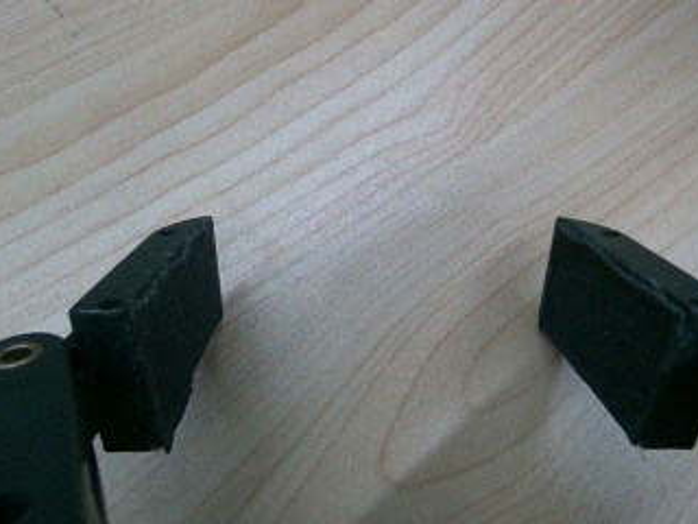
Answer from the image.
- How far is point <382, 350> from where the picture was taken (cm)? Leave out the unit.
= 10.4
- For point <531, 210> and point <51, 354>, whose distance to the camera is larger?
= point <531, 210>
- How far into the scene is point <620, 252>, counting from the camera (cm)? Leave out the unit.
= 7.7
- I want to know how far point <430, 396> is from the camera. Report lengths in cm. Leave out the unit.
= 10.1
- Need to know the nearer one: point <238, 295> or point <158, 332>.
= point <158, 332>
- Any idea how far point <620, 252> is from point <238, 295> (cm)? Leave out the unit.
= 7.7
- Point <531, 210> is how far from point <382, 350> (cm)? Leave out the unit.
= 5.2
